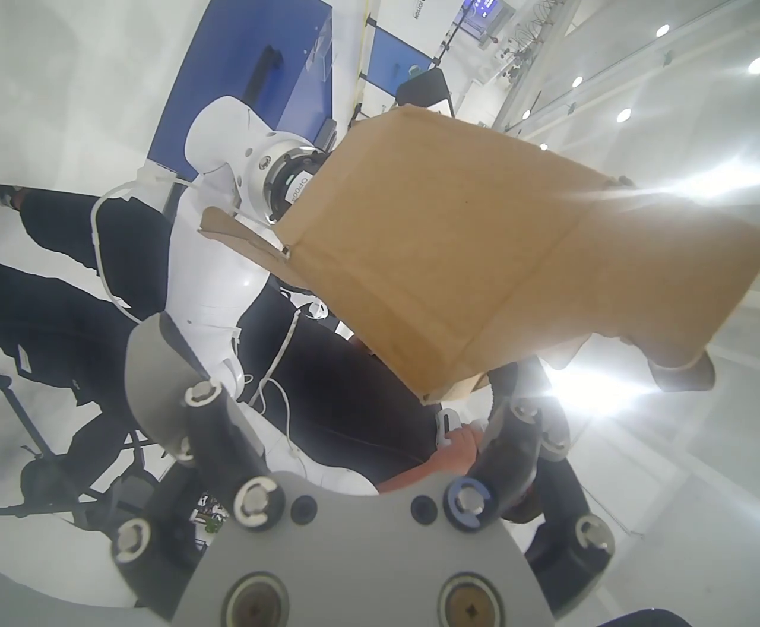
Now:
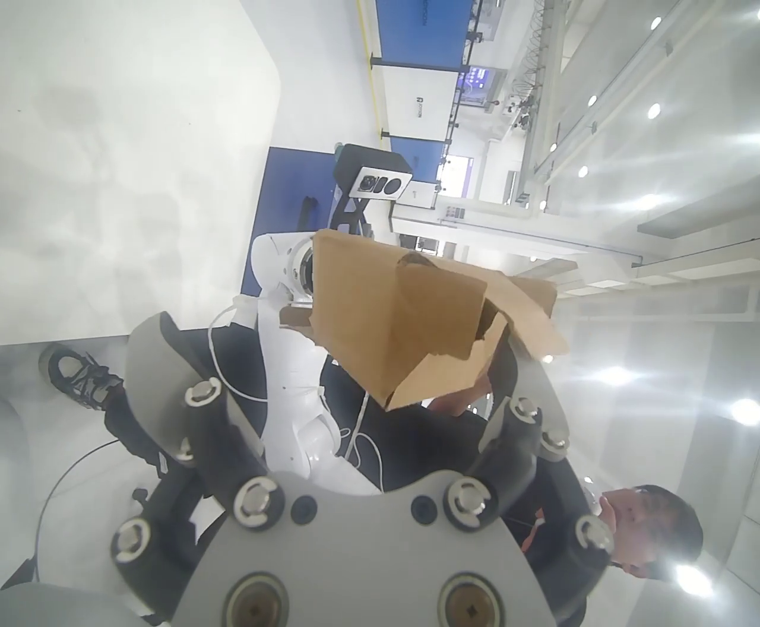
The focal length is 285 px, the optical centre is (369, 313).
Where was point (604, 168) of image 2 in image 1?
[561, 152]
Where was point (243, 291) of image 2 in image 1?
[152, 155]
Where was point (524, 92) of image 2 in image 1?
[524, 42]
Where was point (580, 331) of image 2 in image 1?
hidden
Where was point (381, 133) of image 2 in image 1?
[367, 18]
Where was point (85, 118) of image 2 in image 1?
out of view
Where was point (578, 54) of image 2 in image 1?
[585, 26]
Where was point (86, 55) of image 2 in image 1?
out of view
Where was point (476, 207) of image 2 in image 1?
hidden
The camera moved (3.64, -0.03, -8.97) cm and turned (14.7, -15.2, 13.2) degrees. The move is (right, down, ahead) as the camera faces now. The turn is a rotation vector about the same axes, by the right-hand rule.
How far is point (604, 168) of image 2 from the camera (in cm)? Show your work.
Same point in image 1: (561, 152)
Lens distortion: too large to triangulate
Depth: about 477.3 cm
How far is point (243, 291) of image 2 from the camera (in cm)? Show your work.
Same point in image 1: (152, 155)
Lens distortion: too large to triangulate
Depth: about 68.4 cm
